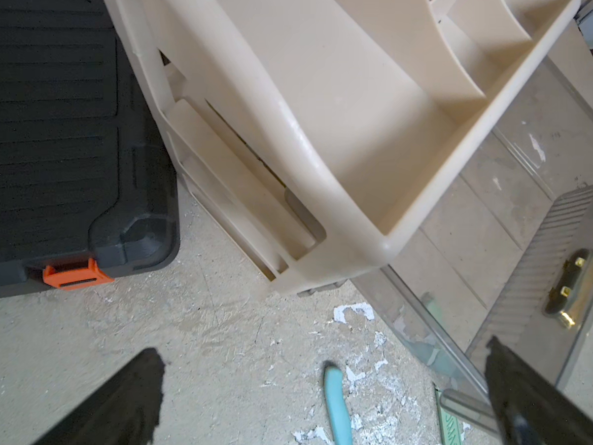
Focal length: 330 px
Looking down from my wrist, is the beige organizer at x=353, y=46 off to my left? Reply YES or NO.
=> NO
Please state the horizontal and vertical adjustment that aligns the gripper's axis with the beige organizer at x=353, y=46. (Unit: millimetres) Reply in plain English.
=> To center the beige organizer at x=353, y=46 on the tool axis, the gripper moves 12 millimetres right and 68 millimetres up.
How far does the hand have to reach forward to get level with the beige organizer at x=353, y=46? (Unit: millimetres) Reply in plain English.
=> The approach-axis offset between the TCP and the beige organizer at x=353, y=46 is 115 millimetres.
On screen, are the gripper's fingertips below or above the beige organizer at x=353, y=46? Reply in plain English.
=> In the image, the gripper's fingertips are below the beige organizer at x=353, y=46.
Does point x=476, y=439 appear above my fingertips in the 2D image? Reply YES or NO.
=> NO.
